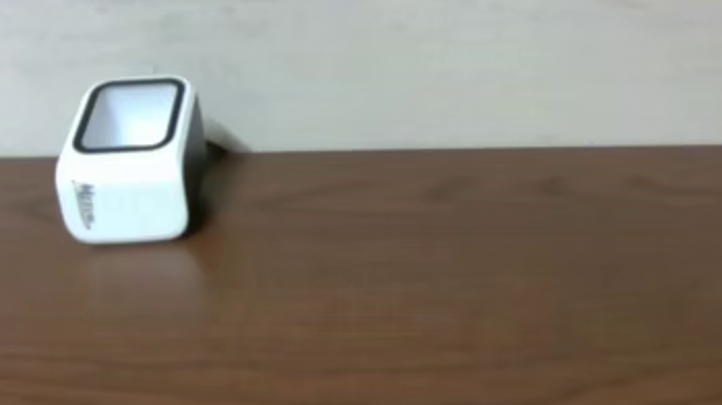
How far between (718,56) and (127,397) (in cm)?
51.5

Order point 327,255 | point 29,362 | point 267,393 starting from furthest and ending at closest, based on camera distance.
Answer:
point 327,255, point 29,362, point 267,393

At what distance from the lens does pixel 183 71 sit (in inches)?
23.45

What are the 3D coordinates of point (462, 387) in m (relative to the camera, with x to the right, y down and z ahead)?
(0.053, 0.095, 0.337)

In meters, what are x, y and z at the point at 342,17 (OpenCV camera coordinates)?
(-0.014, -0.150, 0.564)

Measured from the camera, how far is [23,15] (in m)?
0.586

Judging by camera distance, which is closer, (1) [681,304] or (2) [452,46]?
(1) [681,304]

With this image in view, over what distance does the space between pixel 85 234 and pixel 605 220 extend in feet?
1.214

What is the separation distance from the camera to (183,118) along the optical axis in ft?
1.639

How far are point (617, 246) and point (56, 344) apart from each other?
1.172 feet

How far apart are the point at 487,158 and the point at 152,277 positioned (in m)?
0.296

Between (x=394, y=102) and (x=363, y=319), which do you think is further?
(x=394, y=102)

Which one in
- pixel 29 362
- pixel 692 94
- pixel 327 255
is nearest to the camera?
pixel 29 362

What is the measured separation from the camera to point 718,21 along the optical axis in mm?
535

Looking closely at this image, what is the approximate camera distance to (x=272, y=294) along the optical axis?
0.425 m

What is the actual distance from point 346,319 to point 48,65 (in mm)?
380

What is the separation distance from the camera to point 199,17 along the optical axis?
1.885ft

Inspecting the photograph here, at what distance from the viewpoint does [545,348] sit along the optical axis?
359 mm

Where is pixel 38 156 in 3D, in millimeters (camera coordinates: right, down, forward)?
(-295, -41, 644)

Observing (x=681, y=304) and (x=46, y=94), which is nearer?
(x=681, y=304)

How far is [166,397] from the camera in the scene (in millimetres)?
347

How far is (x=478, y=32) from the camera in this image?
1.832 feet
